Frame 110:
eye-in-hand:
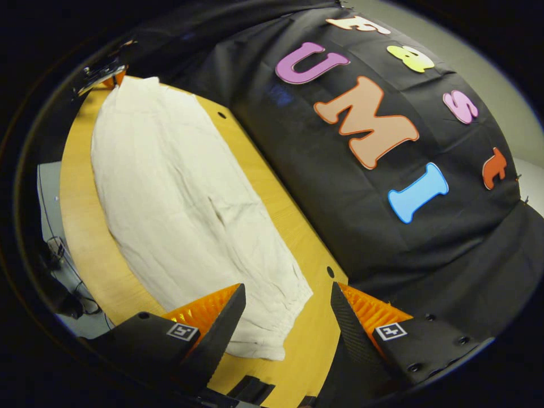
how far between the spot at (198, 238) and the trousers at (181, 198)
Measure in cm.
9.2cm
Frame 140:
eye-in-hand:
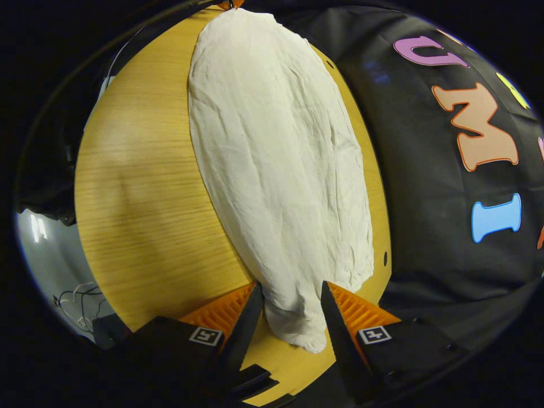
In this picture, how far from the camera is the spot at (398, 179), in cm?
60.8cm
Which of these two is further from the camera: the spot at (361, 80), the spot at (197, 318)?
the spot at (361, 80)
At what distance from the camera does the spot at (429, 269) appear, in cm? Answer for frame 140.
56.0cm
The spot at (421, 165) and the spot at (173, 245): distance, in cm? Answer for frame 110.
91.7cm
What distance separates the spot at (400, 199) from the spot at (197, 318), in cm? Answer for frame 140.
79.7cm
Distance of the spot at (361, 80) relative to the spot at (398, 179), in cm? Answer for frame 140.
52.8cm
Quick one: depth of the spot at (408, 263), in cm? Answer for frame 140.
64.2cm
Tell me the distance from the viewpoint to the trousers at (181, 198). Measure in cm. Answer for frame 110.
32.0cm
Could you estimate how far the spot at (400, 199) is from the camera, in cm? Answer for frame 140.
62.0cm
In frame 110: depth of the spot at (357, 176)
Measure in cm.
69.9cm
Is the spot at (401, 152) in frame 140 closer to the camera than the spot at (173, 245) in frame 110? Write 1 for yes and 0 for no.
0
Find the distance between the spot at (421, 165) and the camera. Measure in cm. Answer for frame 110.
58.7cm
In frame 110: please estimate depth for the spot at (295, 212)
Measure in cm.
79.1cm
